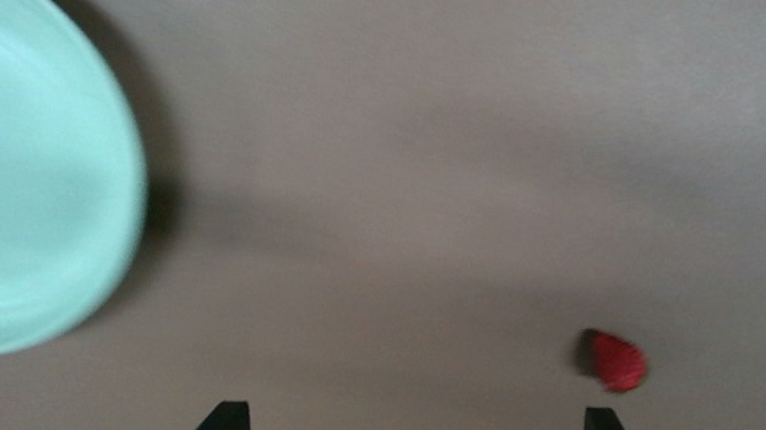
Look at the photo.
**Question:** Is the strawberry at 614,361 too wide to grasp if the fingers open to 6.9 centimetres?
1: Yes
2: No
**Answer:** 2

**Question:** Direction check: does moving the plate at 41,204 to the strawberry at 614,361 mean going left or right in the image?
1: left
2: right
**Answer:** 2

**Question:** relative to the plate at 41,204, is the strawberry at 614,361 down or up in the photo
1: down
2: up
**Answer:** 1

